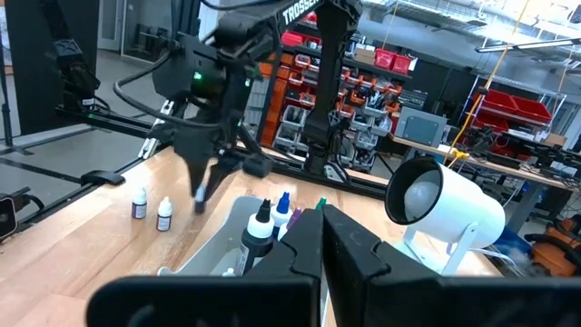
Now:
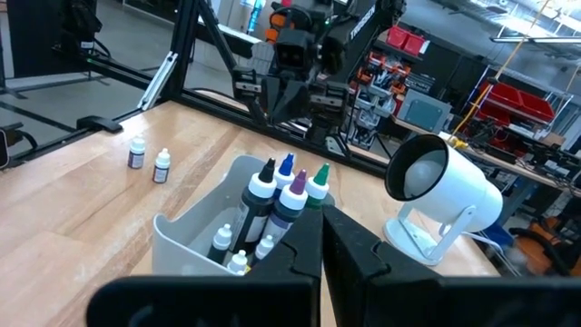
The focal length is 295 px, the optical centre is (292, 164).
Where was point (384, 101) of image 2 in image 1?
[380, 121]
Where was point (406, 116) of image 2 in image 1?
[403, 133]
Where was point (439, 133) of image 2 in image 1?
[439, 147]
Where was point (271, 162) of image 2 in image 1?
[267, 202]
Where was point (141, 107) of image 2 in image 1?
[142, 156]
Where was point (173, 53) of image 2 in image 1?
[170, 101]
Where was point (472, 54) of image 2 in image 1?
[460, 66]
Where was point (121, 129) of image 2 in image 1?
[123, 180]
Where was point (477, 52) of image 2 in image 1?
[464, 63]
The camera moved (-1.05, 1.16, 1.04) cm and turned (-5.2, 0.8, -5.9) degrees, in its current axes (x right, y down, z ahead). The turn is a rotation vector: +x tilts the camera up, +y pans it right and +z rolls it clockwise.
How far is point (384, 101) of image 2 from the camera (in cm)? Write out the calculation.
In image 1: (380, 121)
Lens distortion: small
With the camera's turn undone = (380, 121) rotated by (5.2, -0.8, 5.9) degrees = (382, 103)
Parallax in x = 382 − 384 = -2 px, too small to triangulate
Depth ≈ 217.9 cm
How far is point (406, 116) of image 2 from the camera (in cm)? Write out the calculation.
In image 1: (403, 133)
Lens distortion: small
With the camera's turn undone = (403, 133) rotated by (5.2, -0.8, 5.9) degrees = (404, 117)
Parallax in x = 404 − 406 = -2 px, too small to triangulate
Depth ≈ 221.4 cm
